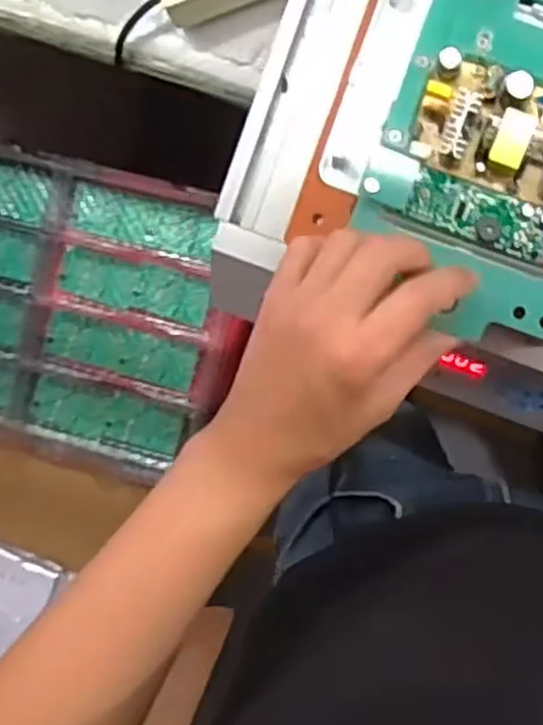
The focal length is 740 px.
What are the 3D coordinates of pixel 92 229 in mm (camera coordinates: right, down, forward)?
(-221, -168, 976)

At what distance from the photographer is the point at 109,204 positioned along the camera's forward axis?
0.97 meters

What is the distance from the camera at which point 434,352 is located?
39.9cm

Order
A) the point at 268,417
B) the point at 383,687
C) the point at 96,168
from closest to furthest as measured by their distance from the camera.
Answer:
the point at 383,687, the point at 268,417, the point at 96,168

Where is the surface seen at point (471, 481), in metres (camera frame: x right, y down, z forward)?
(0.166, 0.098, 0.599)

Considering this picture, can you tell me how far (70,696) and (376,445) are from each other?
0.38 metres

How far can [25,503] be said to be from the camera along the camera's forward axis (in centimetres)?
132.1

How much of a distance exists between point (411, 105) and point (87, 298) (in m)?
0.66

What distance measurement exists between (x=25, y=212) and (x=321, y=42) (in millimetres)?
611

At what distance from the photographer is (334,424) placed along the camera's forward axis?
1.204ft

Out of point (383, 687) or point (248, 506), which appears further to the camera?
point (248, 506)

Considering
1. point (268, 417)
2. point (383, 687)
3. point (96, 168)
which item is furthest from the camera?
point (96, 168)

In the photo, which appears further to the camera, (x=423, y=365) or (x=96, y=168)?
(x=96, y=168)

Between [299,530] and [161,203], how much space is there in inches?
20.06

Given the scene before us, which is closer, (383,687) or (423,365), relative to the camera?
(383,687)

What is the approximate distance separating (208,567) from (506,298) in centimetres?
21.2

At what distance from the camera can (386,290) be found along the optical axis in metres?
0.36

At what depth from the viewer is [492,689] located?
0.33 meters

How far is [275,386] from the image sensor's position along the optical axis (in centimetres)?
36.8

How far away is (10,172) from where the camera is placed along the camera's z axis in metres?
1.01

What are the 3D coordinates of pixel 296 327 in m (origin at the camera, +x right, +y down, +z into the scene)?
(0.013, -0.017, 0.364)

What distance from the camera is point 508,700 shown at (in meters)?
0.33

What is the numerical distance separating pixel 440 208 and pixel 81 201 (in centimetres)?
66.6
